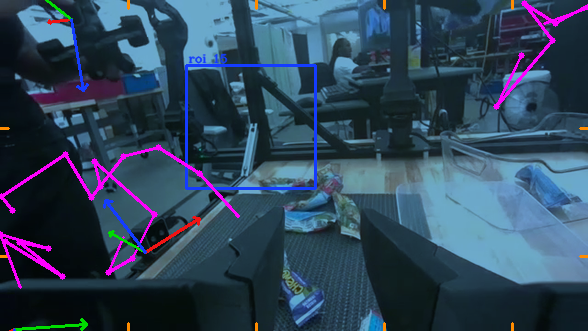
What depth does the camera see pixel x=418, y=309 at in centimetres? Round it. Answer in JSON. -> {"result_cm": 7}
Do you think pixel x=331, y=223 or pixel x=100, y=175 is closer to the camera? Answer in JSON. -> {"result": "pixel x=331, y=223"}
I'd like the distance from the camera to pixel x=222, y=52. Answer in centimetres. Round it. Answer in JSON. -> {"result_cm": 474}
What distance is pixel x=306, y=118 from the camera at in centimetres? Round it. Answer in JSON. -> {"result_cm": 79}
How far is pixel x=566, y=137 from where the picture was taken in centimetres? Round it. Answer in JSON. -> {"result_cm": 67}
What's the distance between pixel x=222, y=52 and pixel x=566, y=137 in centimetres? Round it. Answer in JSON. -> {"result_cm": 476}
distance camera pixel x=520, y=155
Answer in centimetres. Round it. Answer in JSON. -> {"result_cm": 66}
